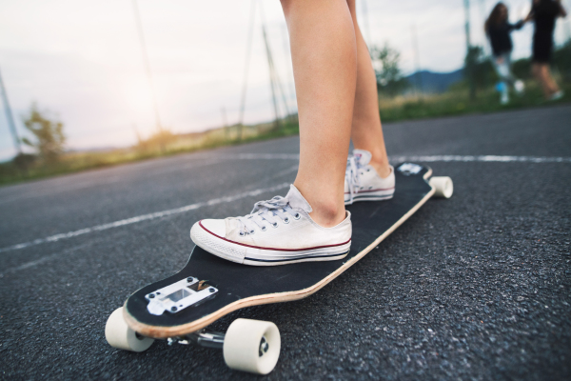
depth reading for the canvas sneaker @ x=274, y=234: 26.1in
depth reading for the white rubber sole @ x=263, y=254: 26.1in
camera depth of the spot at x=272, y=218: 26.9in
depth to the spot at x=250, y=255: 25.9in
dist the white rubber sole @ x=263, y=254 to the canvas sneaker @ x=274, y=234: 1.5in
